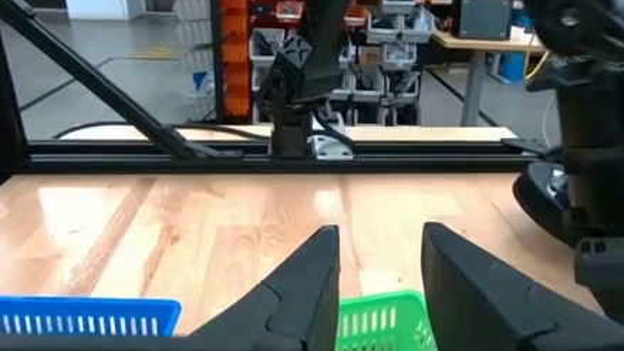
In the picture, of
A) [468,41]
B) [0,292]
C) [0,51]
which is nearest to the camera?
[0,292]

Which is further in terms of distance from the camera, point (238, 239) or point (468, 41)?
point (468, 41)

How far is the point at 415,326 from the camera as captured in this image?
321mm

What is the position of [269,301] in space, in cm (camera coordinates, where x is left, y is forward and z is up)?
(0.6, 6.8, -1.9)

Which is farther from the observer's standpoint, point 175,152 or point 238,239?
point 175,152

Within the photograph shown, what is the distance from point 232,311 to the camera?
66 millimetres

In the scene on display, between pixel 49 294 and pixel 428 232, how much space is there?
15.83 inches

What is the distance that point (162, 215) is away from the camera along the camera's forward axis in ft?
1.72

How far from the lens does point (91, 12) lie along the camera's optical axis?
5.23 meters

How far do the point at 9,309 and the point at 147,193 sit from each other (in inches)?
10.28

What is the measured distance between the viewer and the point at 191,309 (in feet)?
1.28

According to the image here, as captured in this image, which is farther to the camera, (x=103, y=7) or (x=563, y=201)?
(x=103, y=7)

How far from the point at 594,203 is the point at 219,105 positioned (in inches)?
97.60

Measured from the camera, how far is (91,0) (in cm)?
518.1

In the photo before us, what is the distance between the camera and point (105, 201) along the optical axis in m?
0.55

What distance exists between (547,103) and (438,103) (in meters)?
0.92

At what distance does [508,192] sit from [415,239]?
17.9 centimetres

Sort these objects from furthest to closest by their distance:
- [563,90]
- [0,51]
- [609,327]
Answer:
1. [0,51]
2. [563,90]
3. [609,327]

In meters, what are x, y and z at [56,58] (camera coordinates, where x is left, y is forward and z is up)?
(0.298, 0.545, 0.136)

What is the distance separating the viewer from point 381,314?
0.33 meters

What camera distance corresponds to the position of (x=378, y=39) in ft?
6.81

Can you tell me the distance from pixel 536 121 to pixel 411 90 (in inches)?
54.28

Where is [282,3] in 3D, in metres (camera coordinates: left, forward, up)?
(0.136, 2.123, 0.797)
